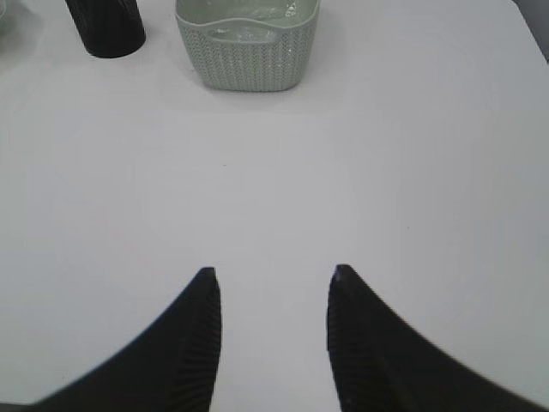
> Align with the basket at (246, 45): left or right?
Hmm, left.
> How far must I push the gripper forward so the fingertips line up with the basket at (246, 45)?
Roughly 13.8 in.
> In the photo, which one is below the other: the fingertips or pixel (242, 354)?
Pixel (242, 354) appears below the fingertips in the photo.
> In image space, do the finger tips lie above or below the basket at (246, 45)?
In the image, the finger tips are below the basket at (246, 45).
